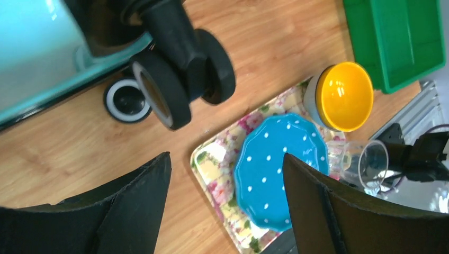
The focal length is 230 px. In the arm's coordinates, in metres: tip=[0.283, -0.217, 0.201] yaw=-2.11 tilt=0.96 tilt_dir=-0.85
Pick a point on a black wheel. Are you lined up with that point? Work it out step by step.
Black wheel: at (220, 90)
Where the gripper would land if it went straight down: (170, 141)
Error right in the image ≈ -0.002 m
Error up in the image ≈ 0.044 m
Image right, in the arm's axes = (cos(yaw), sin(yaw)) = (cos(-2.11), sin(-2.11)) = (-0.513, -0.858)
Image up, in the arm's axes = (-sin(yaw), cos(yaw)) = (0.858, -0.513)
Move = error right × image right + error up × image up = -0.002 × (-0.513, -0.858) + 0.044 × (0.858, -0.513) = (0.039, -0.021) m
New position = tip + move = (0.283, -0.217) + (0.039, -0.021) = (0.322, -0.238) m
Distance to move = √(0.039² + (-0.021)²) = 0.044 m
Lined up (within 0.02 m)? 0.044 ≥ 0.02, so no
